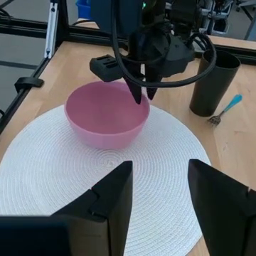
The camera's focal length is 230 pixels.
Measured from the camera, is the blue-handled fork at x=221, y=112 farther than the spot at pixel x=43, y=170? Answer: yes
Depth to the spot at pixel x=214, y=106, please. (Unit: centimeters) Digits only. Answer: 50.1
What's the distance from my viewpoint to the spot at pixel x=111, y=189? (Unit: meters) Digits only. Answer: 0.073
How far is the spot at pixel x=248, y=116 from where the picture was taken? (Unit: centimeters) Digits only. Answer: 52.4
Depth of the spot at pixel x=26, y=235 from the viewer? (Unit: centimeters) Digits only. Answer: 3.6
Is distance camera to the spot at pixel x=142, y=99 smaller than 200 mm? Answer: no
